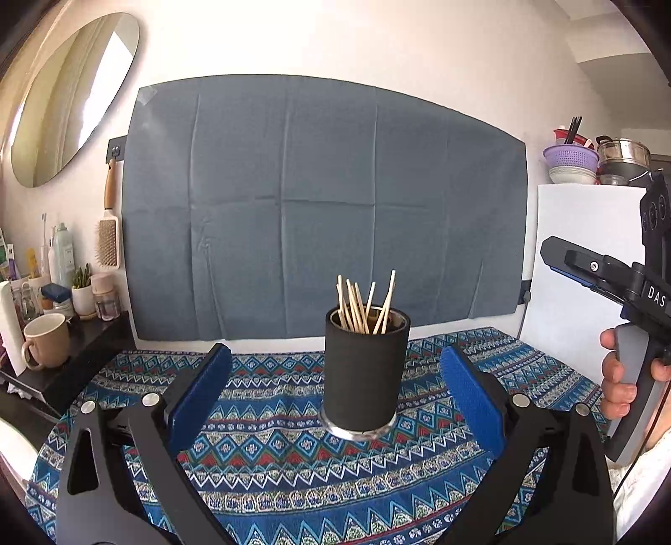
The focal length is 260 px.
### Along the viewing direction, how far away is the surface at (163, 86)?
14.9 inches.

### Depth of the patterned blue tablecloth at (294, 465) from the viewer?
9.6 inches.

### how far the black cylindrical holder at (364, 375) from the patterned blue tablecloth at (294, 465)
5.7 inches.

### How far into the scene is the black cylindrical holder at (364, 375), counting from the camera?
11.0 inches.

